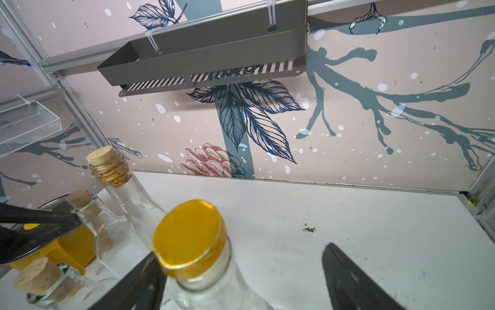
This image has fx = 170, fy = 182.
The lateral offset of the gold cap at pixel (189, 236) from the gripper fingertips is 23 mm left.
